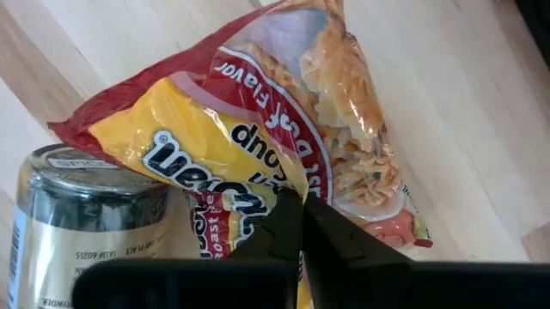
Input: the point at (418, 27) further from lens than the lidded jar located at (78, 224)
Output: yep
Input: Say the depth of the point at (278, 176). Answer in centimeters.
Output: 9.9
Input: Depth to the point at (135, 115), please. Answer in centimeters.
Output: 8.9
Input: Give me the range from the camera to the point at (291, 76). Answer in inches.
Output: 3.7
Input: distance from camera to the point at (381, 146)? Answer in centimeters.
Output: 10.6
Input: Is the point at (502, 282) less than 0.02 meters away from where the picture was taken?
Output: nope
